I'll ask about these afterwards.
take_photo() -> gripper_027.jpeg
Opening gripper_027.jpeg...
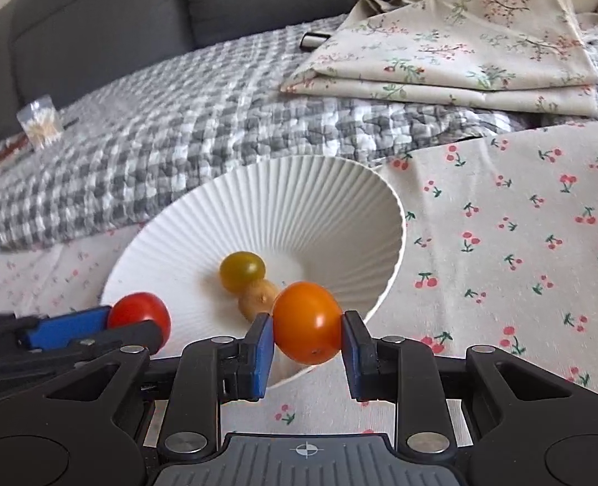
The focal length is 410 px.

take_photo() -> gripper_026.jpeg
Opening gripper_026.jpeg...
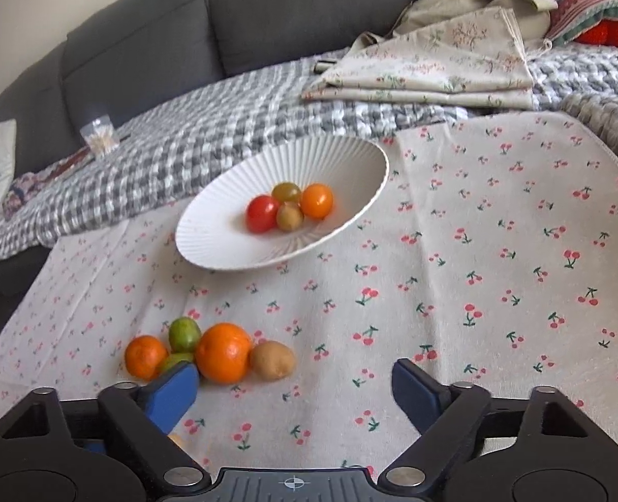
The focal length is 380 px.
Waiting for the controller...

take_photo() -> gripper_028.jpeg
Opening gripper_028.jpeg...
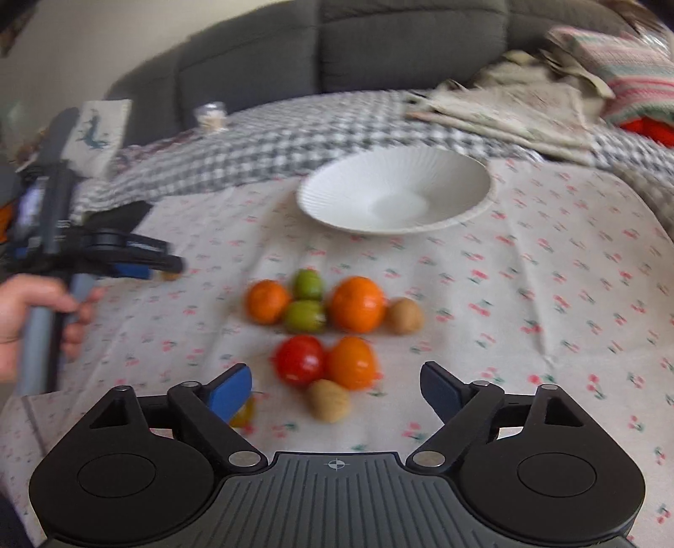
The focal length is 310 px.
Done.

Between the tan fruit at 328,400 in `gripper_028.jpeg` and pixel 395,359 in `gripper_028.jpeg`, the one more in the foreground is the tan fruit at 328,400 in `gripper_028.jpeg`.
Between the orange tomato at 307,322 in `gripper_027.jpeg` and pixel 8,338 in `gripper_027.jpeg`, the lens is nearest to the orange tomato at 307,322 in `gripper_027.jpeg`.
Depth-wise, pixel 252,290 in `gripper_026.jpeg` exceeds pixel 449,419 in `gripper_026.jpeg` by 9.8 in.
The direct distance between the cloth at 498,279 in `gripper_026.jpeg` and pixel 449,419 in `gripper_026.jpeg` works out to 7.8 in.
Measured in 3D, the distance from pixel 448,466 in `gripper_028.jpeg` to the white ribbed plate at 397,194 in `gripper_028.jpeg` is 14.2 in.
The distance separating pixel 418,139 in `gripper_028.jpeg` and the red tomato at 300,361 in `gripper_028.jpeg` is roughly 14.9 in.
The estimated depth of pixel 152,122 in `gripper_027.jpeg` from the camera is 18.1 in.
